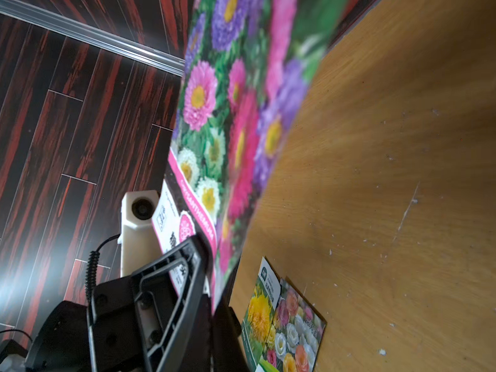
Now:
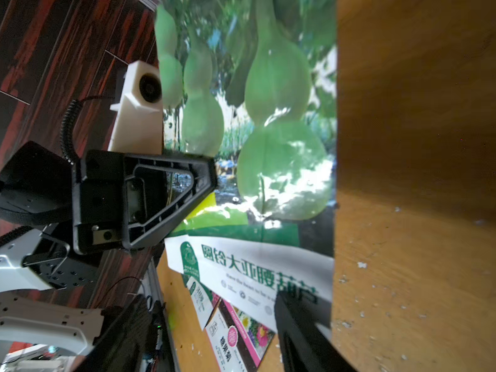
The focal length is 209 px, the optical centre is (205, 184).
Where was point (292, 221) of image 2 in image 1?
moved
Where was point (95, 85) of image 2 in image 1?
[146, 155]
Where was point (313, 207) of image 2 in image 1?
moved
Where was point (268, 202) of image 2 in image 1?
moved
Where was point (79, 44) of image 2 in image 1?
[131, 125]
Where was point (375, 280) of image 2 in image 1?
out of view
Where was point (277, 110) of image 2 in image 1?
moved
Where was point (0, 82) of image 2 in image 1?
[75, 171]
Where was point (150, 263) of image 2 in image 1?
hidden
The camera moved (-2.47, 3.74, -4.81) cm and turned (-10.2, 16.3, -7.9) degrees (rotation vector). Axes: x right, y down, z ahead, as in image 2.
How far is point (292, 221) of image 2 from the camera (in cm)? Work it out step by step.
Match in image 1: it moved, so can't triangulate
Estimated depth ≈ 8.0 cm
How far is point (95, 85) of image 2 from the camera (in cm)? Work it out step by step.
Match in image 1: (146, 155)
Lens distortion: small, but non-square pixels can throw off triangulation
Estimated depth ≈ 63.6 cm
